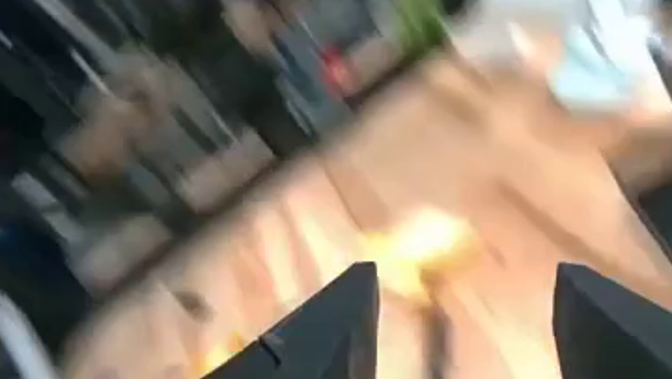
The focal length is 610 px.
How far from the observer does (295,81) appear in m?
0.772

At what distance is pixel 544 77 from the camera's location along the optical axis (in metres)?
0.566

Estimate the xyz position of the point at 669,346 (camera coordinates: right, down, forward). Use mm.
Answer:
(41, 19, 69)

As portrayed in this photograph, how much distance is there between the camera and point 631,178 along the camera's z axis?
39.2 cm

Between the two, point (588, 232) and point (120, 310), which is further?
point (120, 310)

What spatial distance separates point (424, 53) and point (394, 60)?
3.9 centimetres

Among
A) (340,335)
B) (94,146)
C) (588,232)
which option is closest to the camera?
(340,335)

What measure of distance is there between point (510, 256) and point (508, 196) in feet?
0.216

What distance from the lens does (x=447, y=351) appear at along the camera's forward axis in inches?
15.52

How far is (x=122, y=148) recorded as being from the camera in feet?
5.879

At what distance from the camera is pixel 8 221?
0.737 meters

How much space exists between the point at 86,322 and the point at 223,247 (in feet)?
0.675

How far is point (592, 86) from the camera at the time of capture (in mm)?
488

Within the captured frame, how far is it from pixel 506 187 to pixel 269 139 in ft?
1.236

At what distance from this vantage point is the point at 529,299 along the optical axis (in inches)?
15.01

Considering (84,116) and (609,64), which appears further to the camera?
(84,116)

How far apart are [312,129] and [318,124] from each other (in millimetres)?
13

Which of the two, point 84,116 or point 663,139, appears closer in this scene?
point 663,139

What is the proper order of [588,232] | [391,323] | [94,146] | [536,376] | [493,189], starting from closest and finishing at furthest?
[536,376], [588,232], [391,323], [493,189], [94,146]

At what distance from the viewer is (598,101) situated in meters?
0.478

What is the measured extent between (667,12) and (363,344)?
55.3cm

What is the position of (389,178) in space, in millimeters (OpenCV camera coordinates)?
(56, -11, 611)

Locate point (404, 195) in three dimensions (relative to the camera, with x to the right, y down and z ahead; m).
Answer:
(0.066, 0.005, 0.569)
